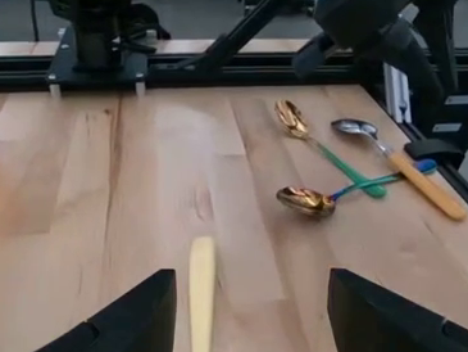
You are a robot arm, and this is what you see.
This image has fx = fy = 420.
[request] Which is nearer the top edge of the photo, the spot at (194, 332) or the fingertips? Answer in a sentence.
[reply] The fingertips are nearer the top of the photo than the spot at (194, 332).
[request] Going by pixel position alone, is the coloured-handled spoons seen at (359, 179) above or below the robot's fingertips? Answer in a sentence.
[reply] The coloured-handled spoons seen at (359, 179) appears above the robot's fingertips in the shot.
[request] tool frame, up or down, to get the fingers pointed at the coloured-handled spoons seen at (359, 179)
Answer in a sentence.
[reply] To aim directly at the coloured-handled spoons seen at (359, 179), the end effector must shift, in its own frame, down.
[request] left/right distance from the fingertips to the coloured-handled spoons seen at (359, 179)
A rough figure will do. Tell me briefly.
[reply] Roughly 0.13 m right for the coloured-handled spoons seen at (359, 179).
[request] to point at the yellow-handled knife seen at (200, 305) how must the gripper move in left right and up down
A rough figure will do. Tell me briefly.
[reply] 0.02 m left and 0.10 m down, roughly.
